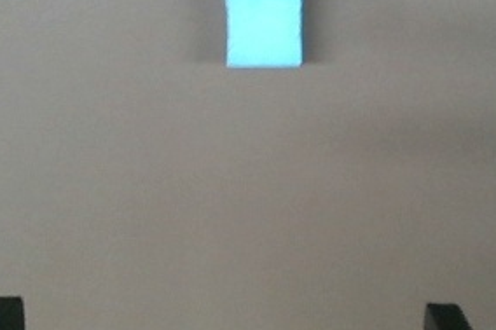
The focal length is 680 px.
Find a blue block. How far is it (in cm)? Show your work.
Pixel: (264, 13)
Opposite edges: (227, 26), (301, 26)
Apparent size = 301 - 227 = 74 px
True size ≈ 5.8 cm
Distance from the camera = focal length × true size / apparent size = 680 × 5.8 / 74 = 53.3 cm
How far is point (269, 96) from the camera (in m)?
0.61
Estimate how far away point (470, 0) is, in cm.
59.2
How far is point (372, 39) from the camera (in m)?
0.60
